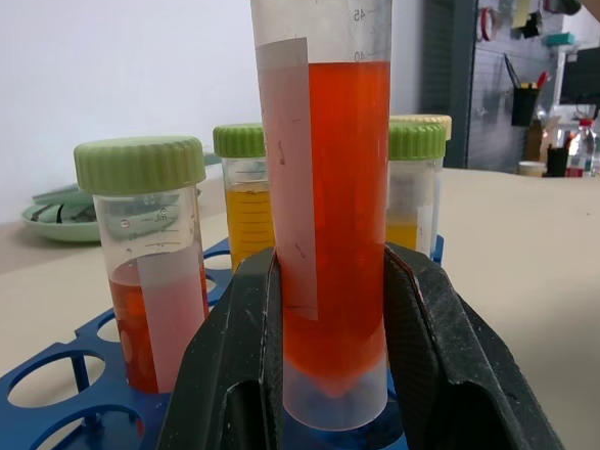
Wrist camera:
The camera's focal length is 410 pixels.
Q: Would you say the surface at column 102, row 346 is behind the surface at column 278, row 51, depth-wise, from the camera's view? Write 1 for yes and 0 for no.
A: 1
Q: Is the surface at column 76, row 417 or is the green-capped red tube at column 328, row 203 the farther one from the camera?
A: surface at column 76, row 417
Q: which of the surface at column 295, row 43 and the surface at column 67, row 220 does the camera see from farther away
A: surface at column 67, row 220
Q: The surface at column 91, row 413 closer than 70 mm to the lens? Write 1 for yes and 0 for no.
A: 0
